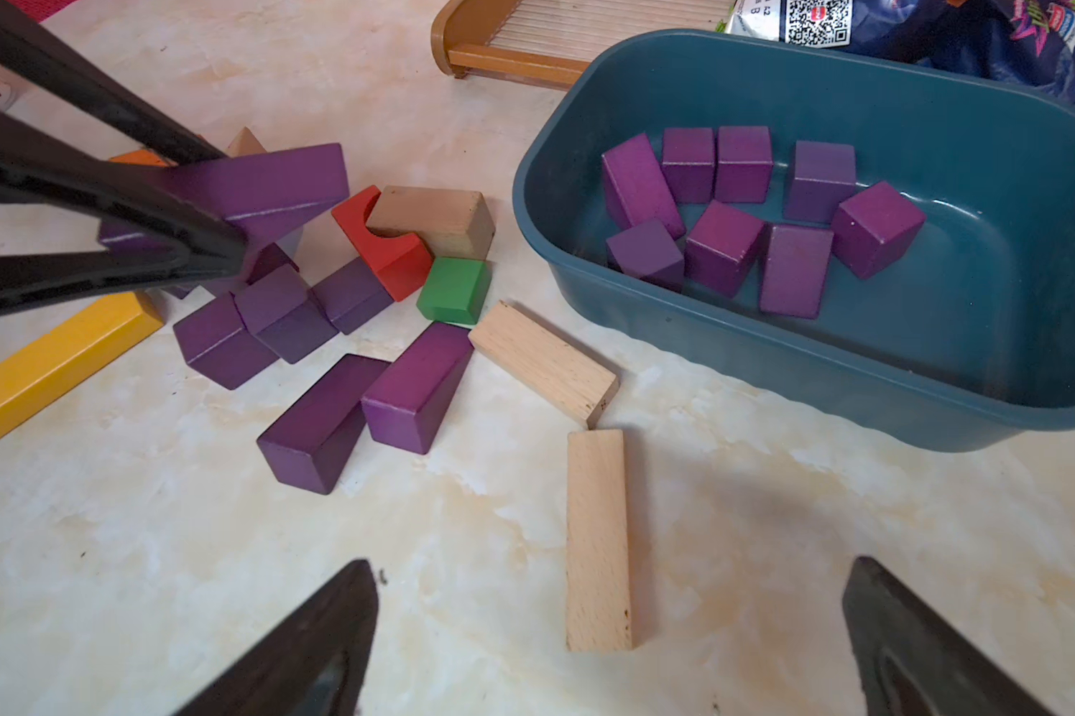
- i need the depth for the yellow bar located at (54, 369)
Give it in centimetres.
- 25.0 centimetres
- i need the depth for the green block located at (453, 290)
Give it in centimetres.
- 25.7 centimetres
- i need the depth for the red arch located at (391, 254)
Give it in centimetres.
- 25.7 centimetres
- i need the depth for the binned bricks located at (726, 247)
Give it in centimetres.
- 23.3 centimetres
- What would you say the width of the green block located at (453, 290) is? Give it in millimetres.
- 33 millimetres
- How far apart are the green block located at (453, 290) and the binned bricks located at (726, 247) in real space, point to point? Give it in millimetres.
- 143 millimetres
